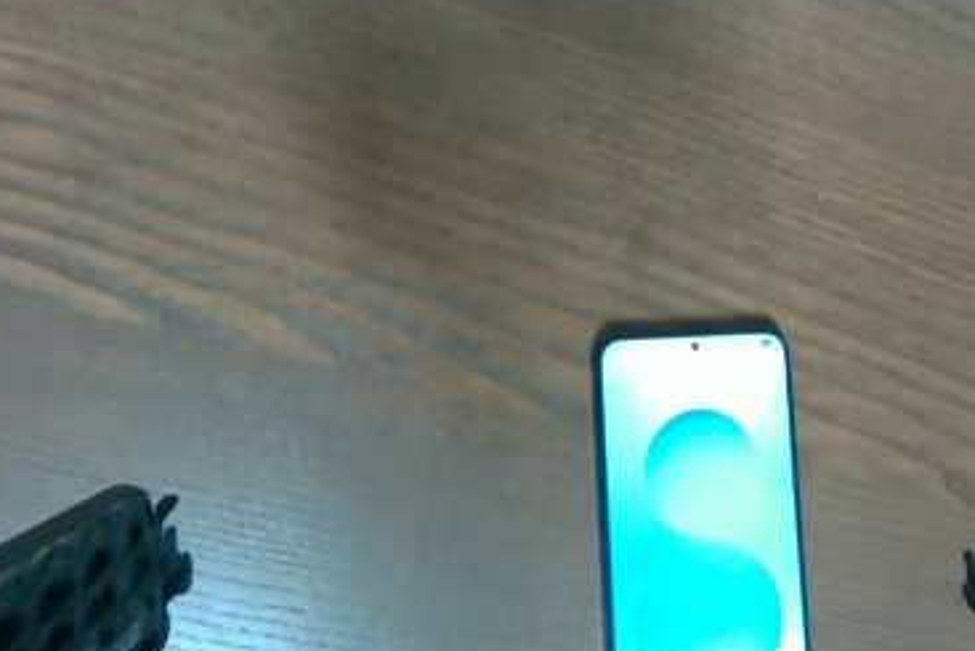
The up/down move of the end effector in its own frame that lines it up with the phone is 16.2 cm down.
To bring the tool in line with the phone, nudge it right.
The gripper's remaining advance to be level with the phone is 15.7 cm.
